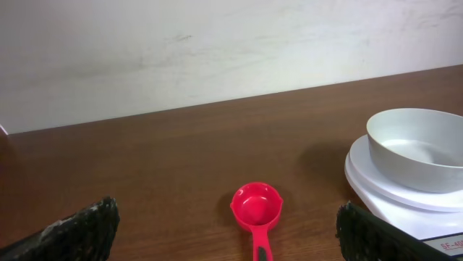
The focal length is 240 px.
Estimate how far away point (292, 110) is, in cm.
52.7
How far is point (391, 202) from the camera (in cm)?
25.8
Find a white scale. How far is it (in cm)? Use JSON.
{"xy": [423, 213], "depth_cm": 24.3}
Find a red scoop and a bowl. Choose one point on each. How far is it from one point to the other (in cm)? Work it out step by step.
Red scoop: at (256, 205), depth ≈ 30.2 cm
Bowl: at (415, 135), depth ≈ 31.2 cm
Difference in the image plane ≈ 23.3 cm
Depth difference = 31.2 - 30.2 = 1.0 cm
Distance = sqrt(difference in the image plane^2 + depth difference^2) = sqrt(23.3^2 + 1.0^2) = 23.3 cm
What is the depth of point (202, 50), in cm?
56.2
